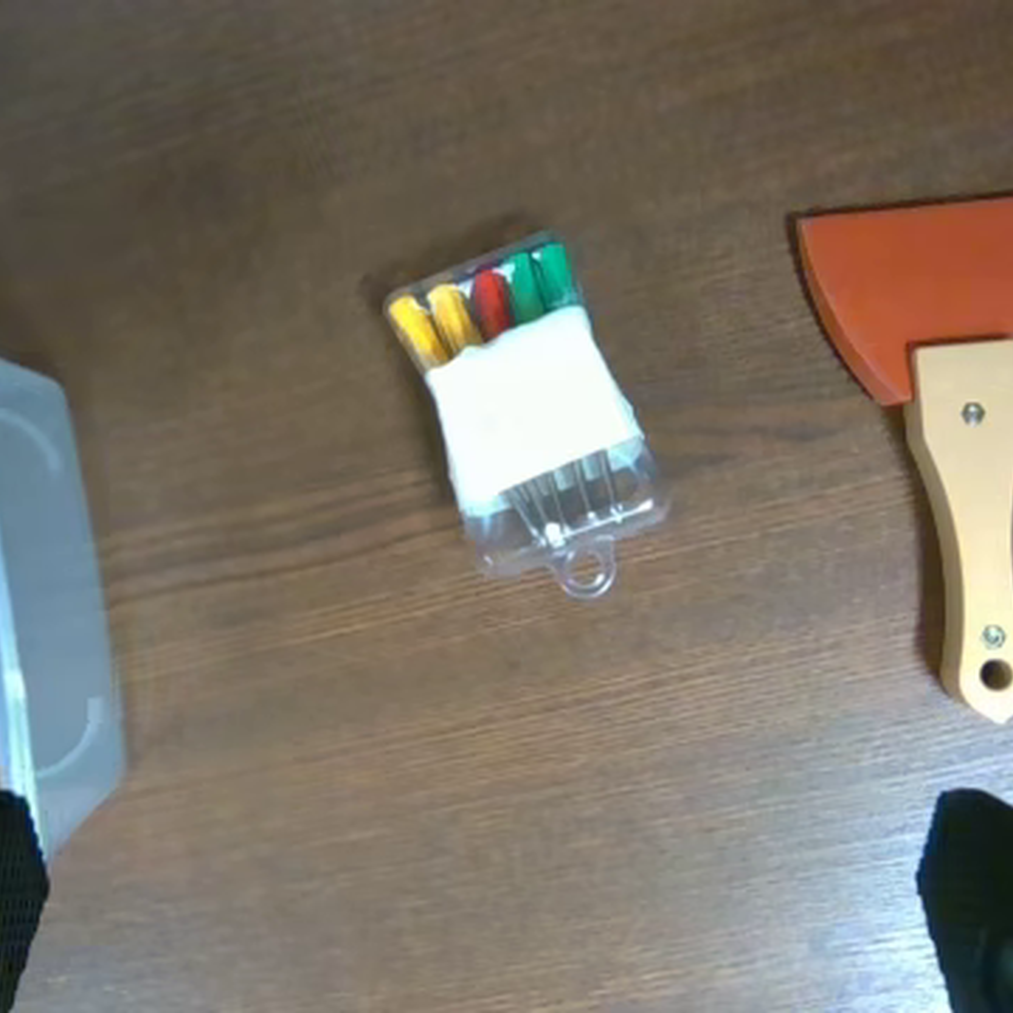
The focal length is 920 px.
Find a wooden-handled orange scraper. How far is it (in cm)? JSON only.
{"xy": [941, 279], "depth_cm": 32.1}
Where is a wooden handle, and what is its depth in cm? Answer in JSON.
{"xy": [966, 409], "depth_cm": 31.2}
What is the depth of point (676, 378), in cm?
33.9
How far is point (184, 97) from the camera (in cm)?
37.0
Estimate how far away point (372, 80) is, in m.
0.360
